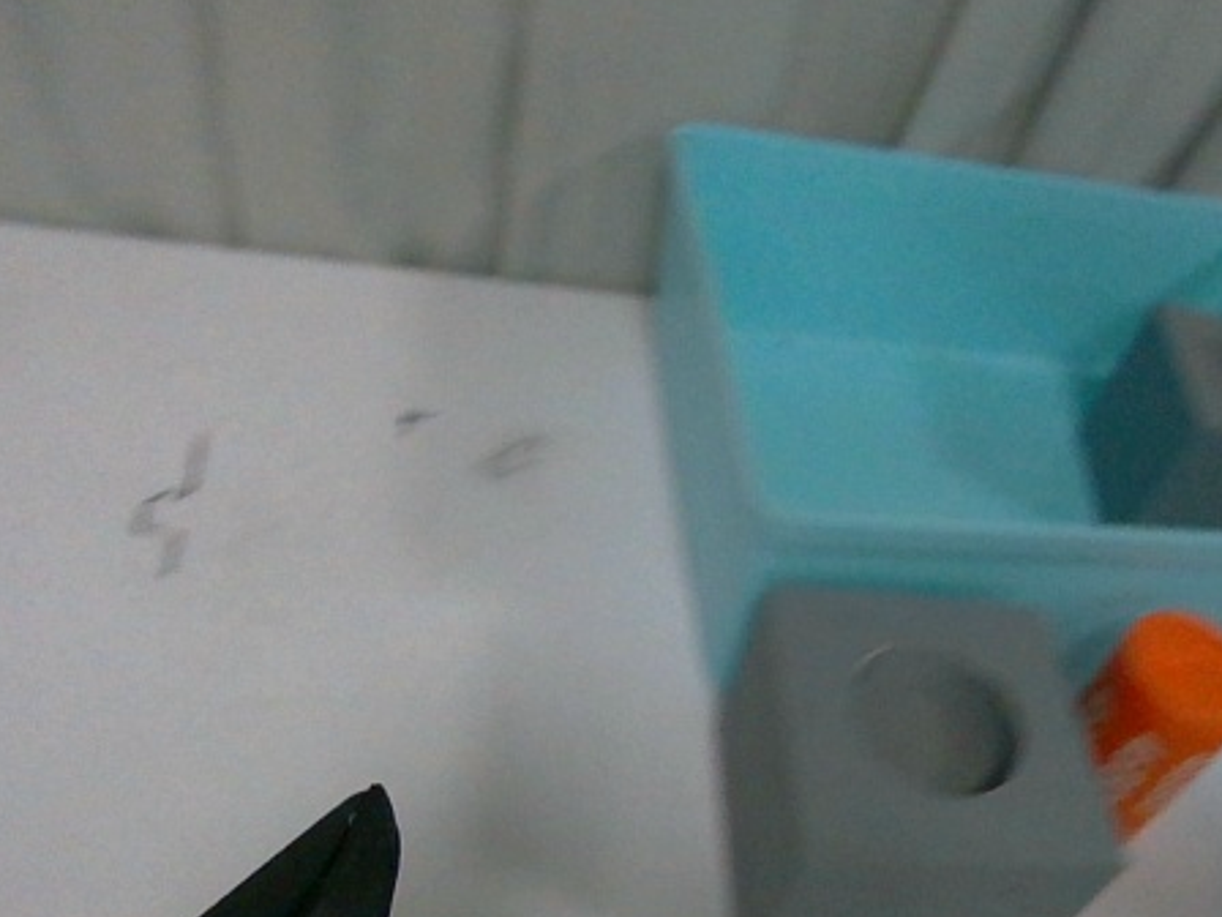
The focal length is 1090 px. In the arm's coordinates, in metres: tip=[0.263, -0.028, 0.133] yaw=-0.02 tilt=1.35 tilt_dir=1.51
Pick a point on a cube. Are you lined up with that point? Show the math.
Cube: at (917, 809)
Spot straight below the gripper: below the picture
Gap right in the picture ≈ 0.074 m
Gap up in the picture ≈ 0.106 m
Picture right, in the arm's axes = (cos(yaw), sin(yaw)) = (cos(-0.02), sin(-0.02)) = (1.000, -0.020)
Picture up, in the arm's axes = (-sin(yaw), cos(yaw)) = (0.020, 1.000)
Move = gap right × picture right + gap up × picture up = 0.074 × (1.000, -0.020) + 0.106 × (0.020, 1.000) = (0.076, 0.105) m
Goal = tip + move = (0.263, -0.028) + (0.076, 0.105) = (0.339, 0.077) m
Distance to move = √(0.076² + 0.105²) = 0.130 m
Lined up (within 0.02 m)? 0.130 ≥ 0.02, so no
